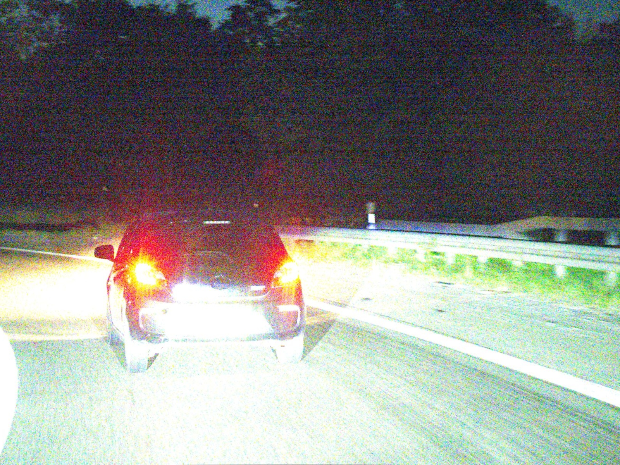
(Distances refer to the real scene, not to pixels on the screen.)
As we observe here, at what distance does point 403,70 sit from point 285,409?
2135cm

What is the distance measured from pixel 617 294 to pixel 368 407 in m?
8.55

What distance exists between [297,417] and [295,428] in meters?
0.46

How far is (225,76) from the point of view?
4554 cm

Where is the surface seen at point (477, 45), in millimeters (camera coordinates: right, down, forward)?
(4229, -4701, 33641)

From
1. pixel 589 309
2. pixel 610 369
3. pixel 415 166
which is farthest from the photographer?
pixel 415 166

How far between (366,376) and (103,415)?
2.89 meters

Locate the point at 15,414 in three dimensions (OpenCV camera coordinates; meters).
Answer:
(-2.42, 1.49, 10.88)

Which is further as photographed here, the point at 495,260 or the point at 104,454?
the point at 495,260

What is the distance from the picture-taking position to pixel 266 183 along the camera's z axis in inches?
3023

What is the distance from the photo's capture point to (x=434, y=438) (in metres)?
9.36

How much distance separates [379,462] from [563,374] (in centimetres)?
428

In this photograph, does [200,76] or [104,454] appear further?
[200,76]

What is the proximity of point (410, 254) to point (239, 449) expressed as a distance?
57.1ft

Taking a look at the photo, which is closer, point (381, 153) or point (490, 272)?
point (490, 272)

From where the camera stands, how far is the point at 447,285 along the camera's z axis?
72.8 feet

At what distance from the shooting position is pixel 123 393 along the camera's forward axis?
468 inches

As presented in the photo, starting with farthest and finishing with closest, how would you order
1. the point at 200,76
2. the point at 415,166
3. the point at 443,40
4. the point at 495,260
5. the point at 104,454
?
1. the point at 200,76
2. the point at 415,166
3. the point at 443,40
4. the point at 495,260
5. the point at 104,454

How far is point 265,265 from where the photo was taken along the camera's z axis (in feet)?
37.0

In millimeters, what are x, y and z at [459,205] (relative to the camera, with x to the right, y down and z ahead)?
(3744, -670, 33366)

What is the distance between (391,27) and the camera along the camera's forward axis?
3103 cm

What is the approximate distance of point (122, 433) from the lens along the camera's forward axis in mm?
9828

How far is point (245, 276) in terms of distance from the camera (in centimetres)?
1093
